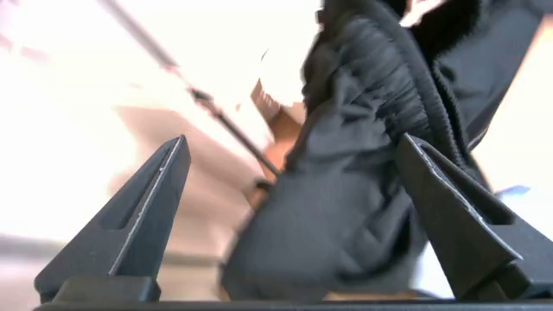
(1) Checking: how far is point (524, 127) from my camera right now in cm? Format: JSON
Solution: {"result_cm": 106.0}
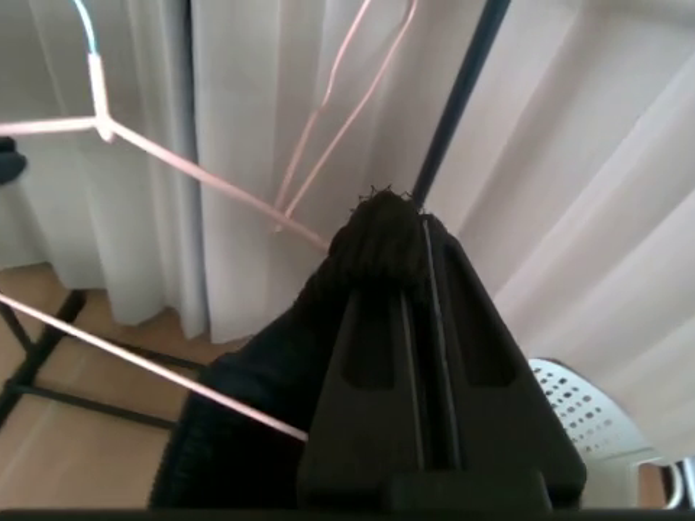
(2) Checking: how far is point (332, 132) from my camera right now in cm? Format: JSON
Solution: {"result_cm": 76.5}
